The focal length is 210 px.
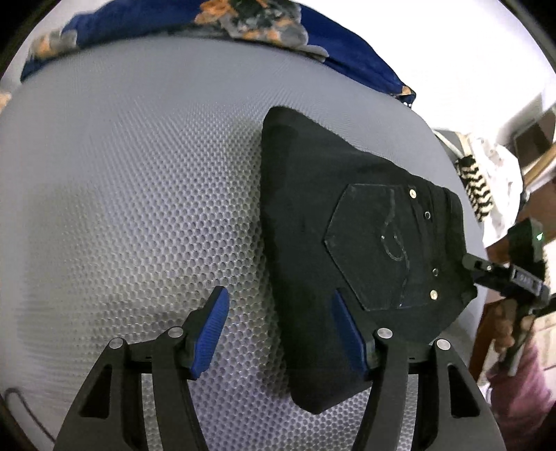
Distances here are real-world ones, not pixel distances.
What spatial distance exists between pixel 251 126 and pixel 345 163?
100 mm

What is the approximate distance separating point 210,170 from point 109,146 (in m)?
0.100

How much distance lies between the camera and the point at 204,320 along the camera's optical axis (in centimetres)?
8.2

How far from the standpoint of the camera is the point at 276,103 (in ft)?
0.735

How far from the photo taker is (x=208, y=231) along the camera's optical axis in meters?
0.141

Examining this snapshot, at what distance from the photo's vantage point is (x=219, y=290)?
0.109 metres

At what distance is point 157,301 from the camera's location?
111 mm

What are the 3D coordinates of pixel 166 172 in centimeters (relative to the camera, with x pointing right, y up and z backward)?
(-8.5, 4.7, -14.3)

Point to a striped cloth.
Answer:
(478, 187)

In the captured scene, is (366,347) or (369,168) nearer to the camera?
(366,347)

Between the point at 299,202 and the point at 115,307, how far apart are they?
0.474 feet

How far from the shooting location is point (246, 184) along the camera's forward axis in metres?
0.166

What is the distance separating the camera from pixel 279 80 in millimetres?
253

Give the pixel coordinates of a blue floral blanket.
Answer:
[243,20]

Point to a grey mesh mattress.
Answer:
[138, 194]

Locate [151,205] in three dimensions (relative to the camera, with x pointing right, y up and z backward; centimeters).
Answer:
(-8.8, 2.0, -13.0)

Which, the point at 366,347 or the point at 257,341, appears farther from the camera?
the point at 257,341

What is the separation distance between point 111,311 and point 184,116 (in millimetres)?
178

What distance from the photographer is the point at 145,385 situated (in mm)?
86

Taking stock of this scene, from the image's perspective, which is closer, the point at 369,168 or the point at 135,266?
the point at 135,266
